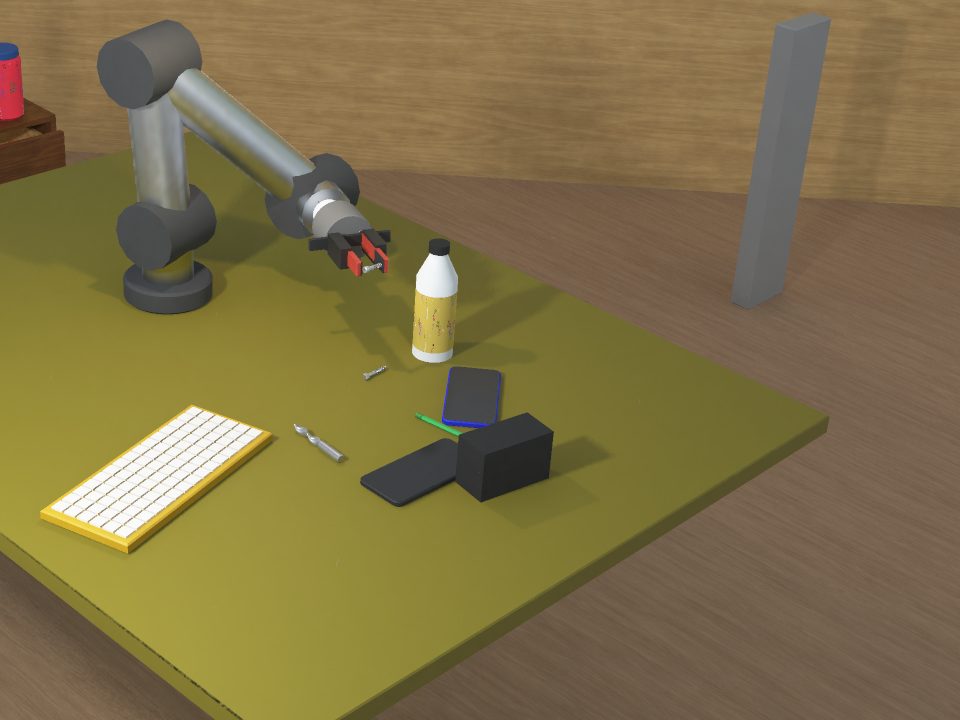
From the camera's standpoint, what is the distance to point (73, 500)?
199.7cm

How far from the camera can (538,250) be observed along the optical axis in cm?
479.2

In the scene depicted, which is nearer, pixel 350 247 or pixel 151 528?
pixel 151 528

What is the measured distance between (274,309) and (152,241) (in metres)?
0.212

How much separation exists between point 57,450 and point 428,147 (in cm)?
318.6

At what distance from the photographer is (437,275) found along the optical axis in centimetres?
233.1

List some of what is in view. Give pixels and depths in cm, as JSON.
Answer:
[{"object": "block", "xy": [503, 456], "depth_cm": 207.4}, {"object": "phone", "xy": [471, 397], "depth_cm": 229.6}]

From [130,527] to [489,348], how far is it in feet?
2.225

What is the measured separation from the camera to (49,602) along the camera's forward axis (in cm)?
322.7

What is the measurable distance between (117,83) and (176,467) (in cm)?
58.9

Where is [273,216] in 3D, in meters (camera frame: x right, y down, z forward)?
(-0.312, -0.217, 2.508)

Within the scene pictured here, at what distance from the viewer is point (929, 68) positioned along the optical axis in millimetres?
5075

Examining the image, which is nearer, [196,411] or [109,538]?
[109,538]

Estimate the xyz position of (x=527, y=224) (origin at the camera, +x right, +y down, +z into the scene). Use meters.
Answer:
(0.142, -0.404, 4.945)

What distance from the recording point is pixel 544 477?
7.021ft

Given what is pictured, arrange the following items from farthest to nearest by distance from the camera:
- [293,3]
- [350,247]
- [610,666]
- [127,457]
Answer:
[293,3] → [610,666] → [350,247] → [127,457]

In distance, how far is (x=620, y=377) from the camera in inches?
94.20

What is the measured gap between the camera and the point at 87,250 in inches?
103.46
